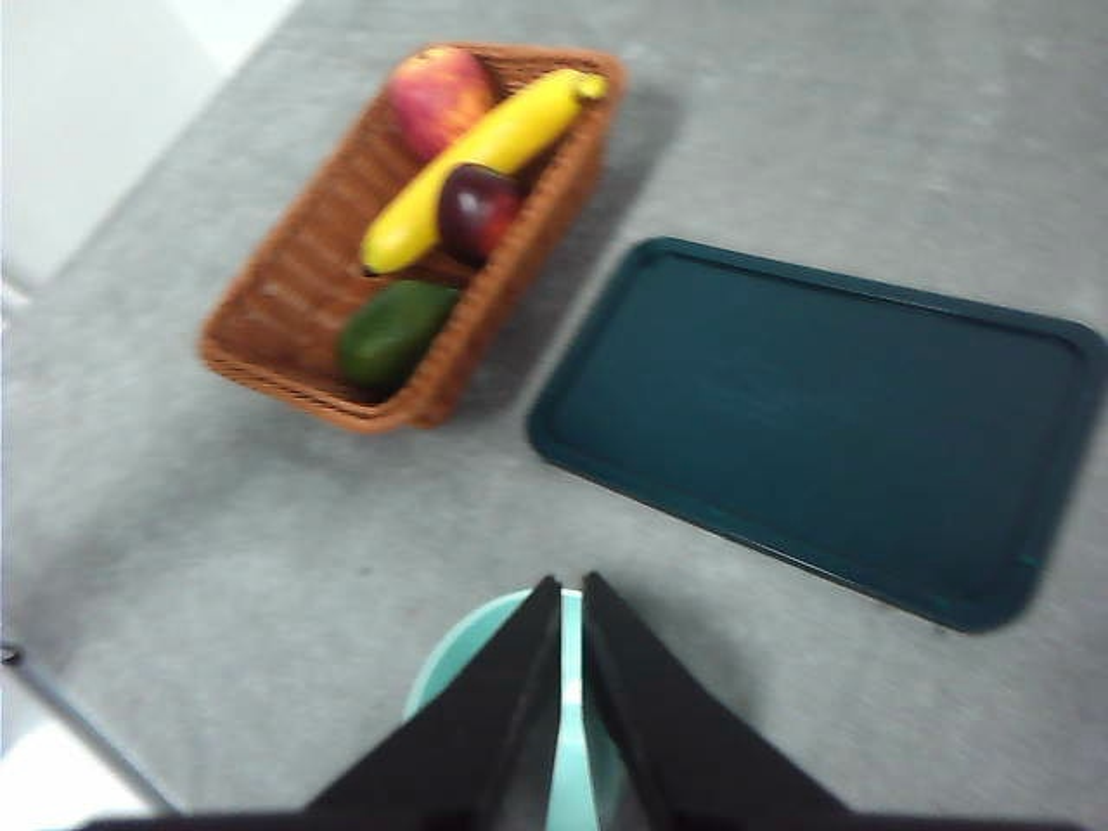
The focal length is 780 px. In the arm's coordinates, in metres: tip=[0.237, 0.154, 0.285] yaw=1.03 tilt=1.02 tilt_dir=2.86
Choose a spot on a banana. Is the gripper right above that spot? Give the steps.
Banana: at (471, 153)
Going straight down, the gripper lands at: (796, 818)
Gap right in the image ~ -0.136 m
Gap up in the image ~ 0.376 m
Image right, in the arm's axes = (cos(yaw), sin(yaw)) = (cos(1.03), sin(1.03)) = (0.515, 0.857)
Image up, in the arm's axes = (-sin(yaw), cos(yaw)) = (-0.857, 0.515)
Move = gap right * image right + gap up * image up = -0.136 * (0.515, 0.857) + 0.376 * (-0.857, 0.515) = (-0.392, 0.077) m
New position = tip + move = (0.237, 0.154) + (-0.392, 0.077) = (-0.155, 0.231) m
Distance to move = sqrt((-0.392)**2 + 0.077**2) = 0.399 m
Lined up (within 0.02 m)? 0.399 >= 0.02, so no
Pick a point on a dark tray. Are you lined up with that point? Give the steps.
Dark tray: at (831, 421)
Going straight down, the gripper lands at: (796, 818)
Gap right in the image ~ 0.047 m
Gap up in the image ~ 0.179 m
Image right, in the arm's axes = (cos(yaw), sin(yaw)) = (cos(1.03), sin(1.03)) = (0.515, 0.857)
Image up, in the arm's axes = (-sin(yaw), cos(yaw)) = (-0.857, 0.515)
Move = gap right * image right + gap up * image up = 0.047 * (0.515, 0.857) + 0.179 * (-0.857, 0.515) = (-0.129, 0.132) m
New position = tip + move = (0.237, 0.154) + (-0.129, 0.132) = (0.108, 0.286) m
Distance to move = sqrt((-0.129)**2 + 0.132**2) = 0.185 m
Lined up (within 0.02 m)? 0.185 >= 0.02, so no
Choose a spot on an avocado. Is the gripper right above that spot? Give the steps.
Avocado: at (393, 333)
Going straight down, the gripper lands at: (796, 818)
Gap right in the image ~ -0.183 m
Gap up in the image ~ 0.250 m
Image right, in the arm's axes = (cos(yaw), sin(yaw)) = (cos(1.03), sin(1.03)) = (0.515, 0.857)
Image up, in the arm's axes = (-sin(yaw), cos(yaw)) = (-0.857, 0.515)
Move = gap right * image right + gap up * image up = -0.183 * (0.515, 0.857) + 0.250 * (-0.857, 0.515) = (-0.308, -0.028) m
New position = tip + move = (0.237, 0.154) + (-0.308, -0.028) = (-0.071, 0.126) m
Distance to move = sqrt((-0.308)**2 + (-0.028)**2) = 0.309 m
Lined up (within 0.02 m)? 0.309 >= 0.02, so no
